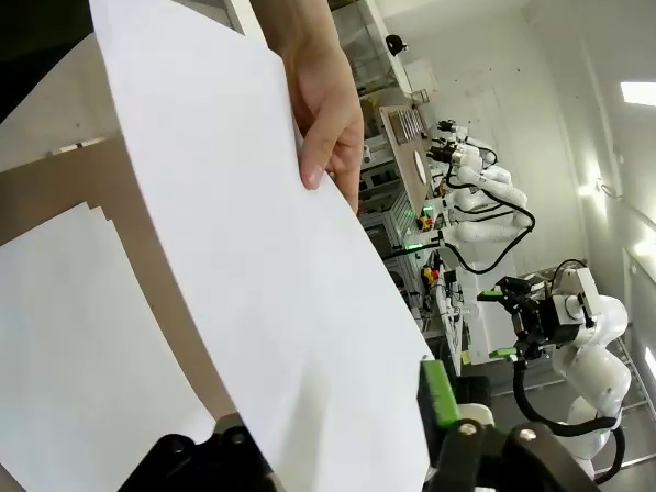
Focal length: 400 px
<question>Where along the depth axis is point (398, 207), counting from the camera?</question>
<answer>It's roughly 2.18 metres from the lens.</answer>
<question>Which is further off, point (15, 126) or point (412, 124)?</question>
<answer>Point (412, 124), by depth.</answer>
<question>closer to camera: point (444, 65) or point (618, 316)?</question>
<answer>Point (618, 316) sits closer.</answer>
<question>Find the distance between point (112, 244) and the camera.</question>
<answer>I'd estimate 0.35 metres.</answer>
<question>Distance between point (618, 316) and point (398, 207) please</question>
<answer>Looks like 1.65 metres.</answer>
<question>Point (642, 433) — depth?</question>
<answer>The depth is 2.32 metres.</answer>
